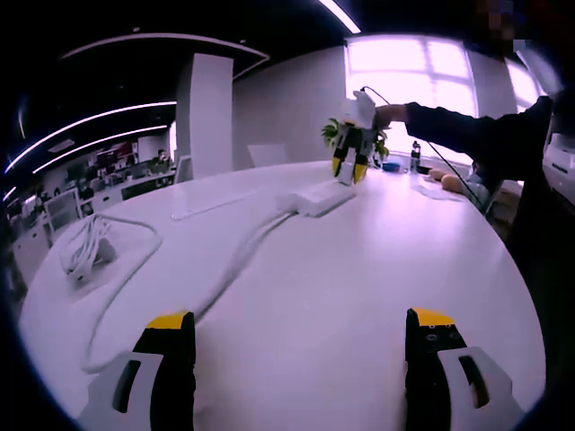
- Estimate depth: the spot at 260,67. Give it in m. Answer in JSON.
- {"estimate_m": 2.60}
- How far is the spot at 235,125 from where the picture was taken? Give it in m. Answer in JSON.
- {"estimate_m": 3.46}
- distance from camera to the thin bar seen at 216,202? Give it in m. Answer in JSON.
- {"estimate_m": 0.41}
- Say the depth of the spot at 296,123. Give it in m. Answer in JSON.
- {"estimate_m": 2.63}
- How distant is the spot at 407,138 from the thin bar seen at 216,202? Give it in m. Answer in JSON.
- {"estimate_m": 2.35}
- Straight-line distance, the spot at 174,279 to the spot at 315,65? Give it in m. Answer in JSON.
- {"estimate_m": 3.13}
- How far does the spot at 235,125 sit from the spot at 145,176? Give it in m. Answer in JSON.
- {"estimate_m": 2.29}
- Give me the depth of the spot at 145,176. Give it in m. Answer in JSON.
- {"estimate_m": 1.86}
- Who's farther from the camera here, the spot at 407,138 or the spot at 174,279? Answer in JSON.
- {"estimate": "spot at 407,138"}
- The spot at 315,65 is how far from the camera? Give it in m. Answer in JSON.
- {"estimate_m": 2.06}
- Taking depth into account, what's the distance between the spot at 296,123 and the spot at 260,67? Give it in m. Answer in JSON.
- {"estimate_m": 1.56}
